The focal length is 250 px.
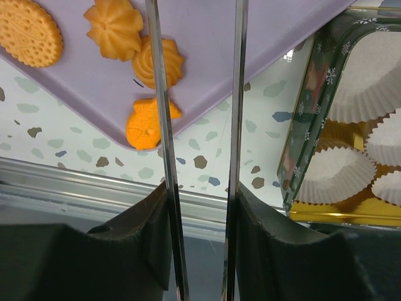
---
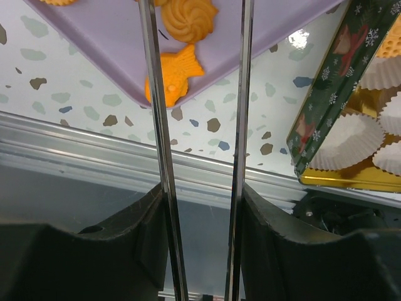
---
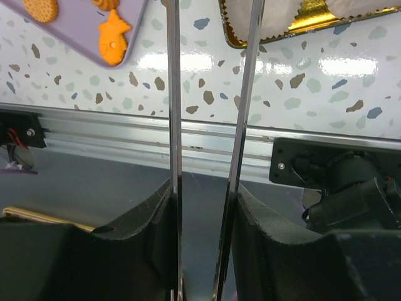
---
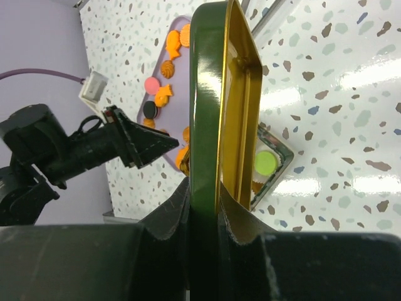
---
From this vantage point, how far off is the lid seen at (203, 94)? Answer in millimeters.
96
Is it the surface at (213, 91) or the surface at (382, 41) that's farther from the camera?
surface at (382, 41)
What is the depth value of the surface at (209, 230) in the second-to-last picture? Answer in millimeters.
456
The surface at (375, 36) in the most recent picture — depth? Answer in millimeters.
335
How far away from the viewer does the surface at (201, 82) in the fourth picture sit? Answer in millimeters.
95
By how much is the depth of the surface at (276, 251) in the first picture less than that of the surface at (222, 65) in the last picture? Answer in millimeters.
38
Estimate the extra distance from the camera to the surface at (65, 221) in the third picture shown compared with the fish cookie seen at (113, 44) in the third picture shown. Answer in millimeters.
270
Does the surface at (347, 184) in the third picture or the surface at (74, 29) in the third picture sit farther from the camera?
surface at (74, 29) in the third picture
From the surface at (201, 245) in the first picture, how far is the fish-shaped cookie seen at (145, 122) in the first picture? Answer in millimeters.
225
